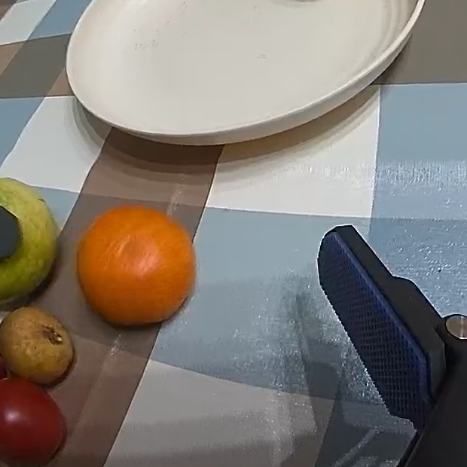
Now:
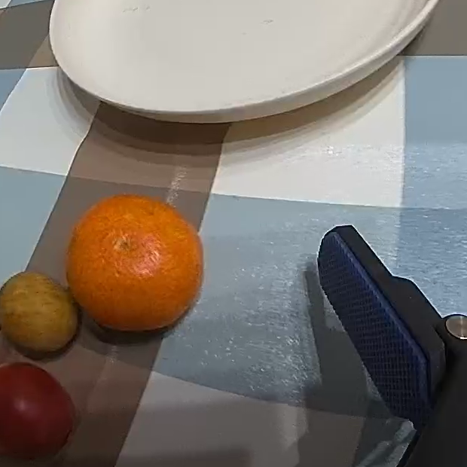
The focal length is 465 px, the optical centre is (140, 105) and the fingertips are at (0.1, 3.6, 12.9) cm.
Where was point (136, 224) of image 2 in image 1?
[136, 231]
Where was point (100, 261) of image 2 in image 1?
[104, 264]
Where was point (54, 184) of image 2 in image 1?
[68, 200]
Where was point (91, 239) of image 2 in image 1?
[97, 245]
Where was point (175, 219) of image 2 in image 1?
[171, 227]
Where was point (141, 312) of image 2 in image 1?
[140, 307]
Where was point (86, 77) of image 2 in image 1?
[99, 105]
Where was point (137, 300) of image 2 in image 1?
[136, 297]
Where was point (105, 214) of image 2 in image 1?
[109, 222]
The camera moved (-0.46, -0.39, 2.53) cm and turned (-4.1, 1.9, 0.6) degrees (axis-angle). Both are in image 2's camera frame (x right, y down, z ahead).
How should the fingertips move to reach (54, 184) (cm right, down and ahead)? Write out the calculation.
Match in image 1: (68, 200)
Lens distortion: small
Without the rotation = (68, 200) rotated by (4.1, -1.9, -0.6) degrees = (54, 167)
Shift in y = 167 - 184 = -17 px
Pixels from centre = 167 - 105 = 62 px
Depth = (focal length * move down - pixels from centre * move ahead) / shift = (465 * (-0.39) - 62 * 2.53) / (-17) = (-181.35 - 156.86) / (-17) = -338.21 / (-17) = 19.9 cm
Right of the camera: about -3.8 cm
Down from the camera: about 3.5 cm
From the fingertips = (right, down, depth) - fingertips = (-3.8, 3.5, 19.9) - (0.1, 3.6, 12.9) = (-3.9, -0.1, 7.0) cm
Between the fingers? no
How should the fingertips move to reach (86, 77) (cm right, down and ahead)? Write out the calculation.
Match in image 1: (99, 105)
Lens distortion: small
Without the rotation = (99, 105) rotated by (4.1, -1.9, -0.6) degrees = (83, 72)
Shift in y = 72 - 77 = -5 px, too small to triangulate
Depth by eye: about 21.2 cm
Right of the camera = (x - centre x) * depth / focal length = (86 - 140) * 21.2 / 465 = -2.5 cm
Down from the camera = (y - centre y) * depth / focal length = (77 - 105) * 21.2 / 465 = -1.3 cm
From the fingertips = (right, down, depth) - fingertips = (-2.5, -1.3, 21.2) - (0.1, 3.6, 12.9) = (-2.6, -4.9, 8.3) cm
Between the fingers? no
